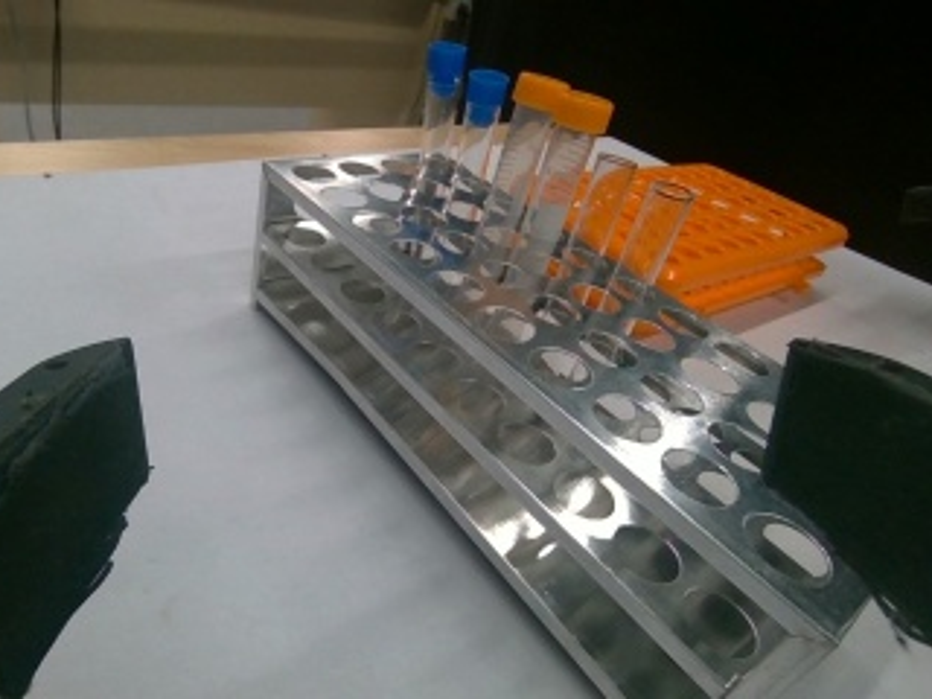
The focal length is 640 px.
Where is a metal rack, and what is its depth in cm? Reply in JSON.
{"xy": [569, 415], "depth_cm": 16.5}
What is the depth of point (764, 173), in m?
1.15
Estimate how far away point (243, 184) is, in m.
0.42
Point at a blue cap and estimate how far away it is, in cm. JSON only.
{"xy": [487, 80], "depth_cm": 26.1}
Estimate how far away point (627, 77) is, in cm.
135.9
